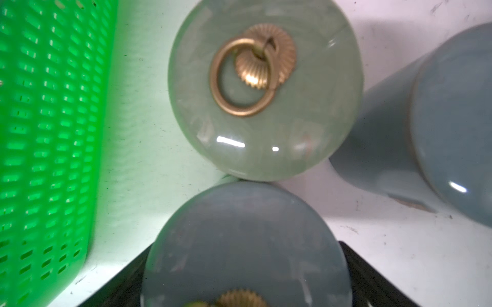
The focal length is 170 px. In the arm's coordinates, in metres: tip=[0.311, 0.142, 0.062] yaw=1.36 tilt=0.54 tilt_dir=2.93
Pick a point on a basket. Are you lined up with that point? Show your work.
Basket: at (48, 133)
Going straight down, the gripper lands at: (247, 220)
Gap right in the picture ≈ -0.123 m
Gap up in the picture ≈ 0.062 m
Picture right, in the arm's axes = (cos(yaw), sin(yaw)) = (cos(1.36), sin(1.36)) = (0.209, 0.978)
Picture up, in the arm's axes = (-sin(yaw), cos(yaw)) = (-0.978, 0.209)
Move = gap right × picture right + gap up × picture up = -0.123 × (0.209, 0.978) + 0.062 × (-0.978, 0.209) = (-0.086, -0.107) m
Target = tip + move = (0.311, 0.142) + (-0.086, -0.107) = (0.225, 0.035) m
Distance to move = √((-0.086)² + (-0.107)²) = 0.137 m
Lined up (within 0.02 m)? 0.137 ≥ 0.02, so no
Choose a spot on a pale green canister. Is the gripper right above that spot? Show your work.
Pale green canister: at (266, 92)
Going straight down, the gripper lands at: (247, 220)
Gap right in the picture ≈ 0.006 m
Gap up in the picture ≈ 0.066 m
Picture right, in the arm's axes = (cos(yaw), sin(yaw)) = (cos(1.36), sin(1.36)) = (0.209, 0.978)
Picture up, in the arm's axes = (-sin(yaw), cos(yaw)) = (-0.978, 0.209)
Move = gap right × picture right + gap up × picture up = 0.006 × (0.209, 0.978) + 0.066 × (-0.978, 0.209) = (-0.063, 0.020) m
Target = tip + move = (0.311, 0.142) + (-0.063, 0.020) = (0.248, 0.162) m
Distance to move = √((-0.063)² + 0.020²) = 0.066 m
Lined up (within 0.02 m)? 0.066 ≥ 0.02, so no
